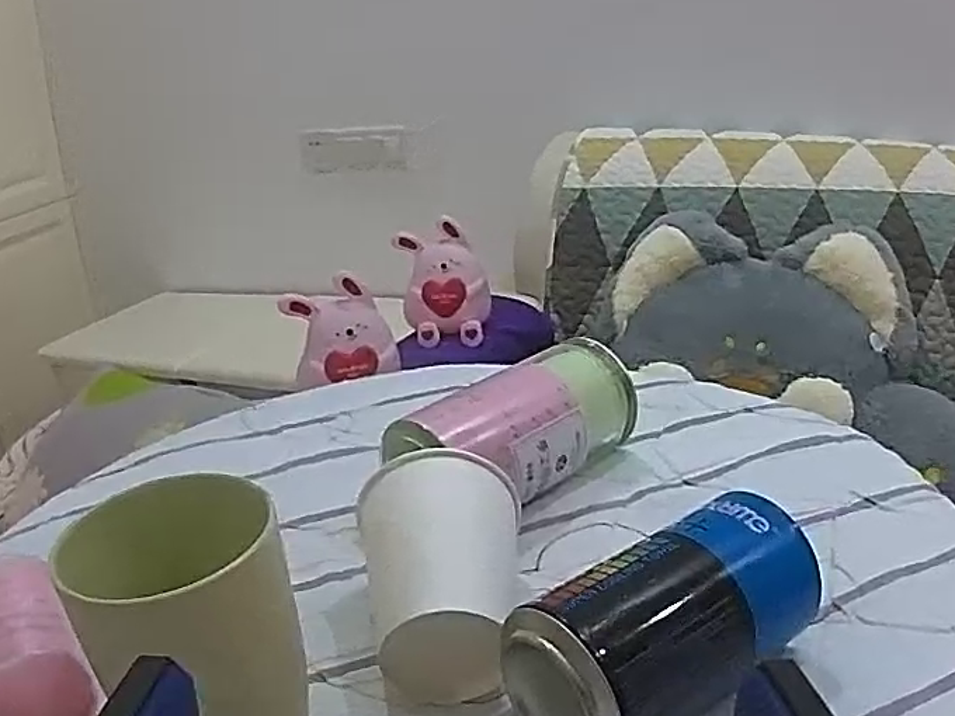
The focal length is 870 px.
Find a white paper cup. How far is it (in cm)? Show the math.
Location: (434, 508)
Edges: (438, 449), (438, 702)
Apparent size = 702 - 449 = 253 px
Actual size: about 10.3 cm
Depth = focal length * actual size / apparent size = 870 * 10.3 / 253 = 35.4 cm
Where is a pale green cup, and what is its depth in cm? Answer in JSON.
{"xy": [184, 541], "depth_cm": 29.6}
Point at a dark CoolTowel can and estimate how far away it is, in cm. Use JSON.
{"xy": [621, 654], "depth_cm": 25.6}
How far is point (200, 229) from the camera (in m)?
1.781
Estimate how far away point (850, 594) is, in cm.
34.1
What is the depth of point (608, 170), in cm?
115.8
